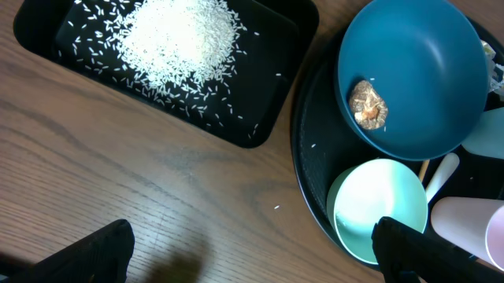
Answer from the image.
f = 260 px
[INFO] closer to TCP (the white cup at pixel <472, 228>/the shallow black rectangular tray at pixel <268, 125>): shallow black rectangular tray
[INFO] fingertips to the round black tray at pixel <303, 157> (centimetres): 23.6
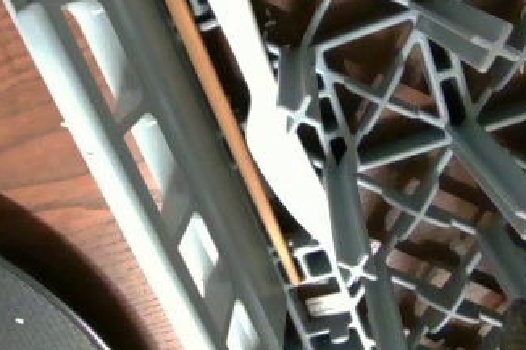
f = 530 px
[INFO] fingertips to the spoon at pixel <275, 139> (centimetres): 12.6
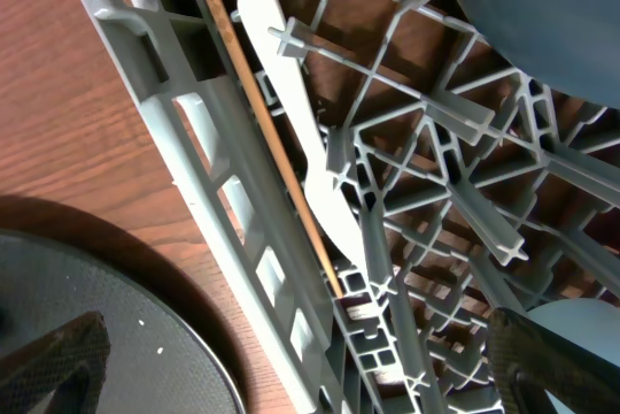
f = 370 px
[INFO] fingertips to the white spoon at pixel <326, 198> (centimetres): 12.5
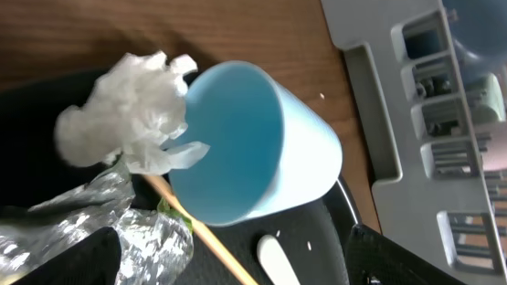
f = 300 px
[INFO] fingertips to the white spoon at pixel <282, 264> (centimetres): 13.0
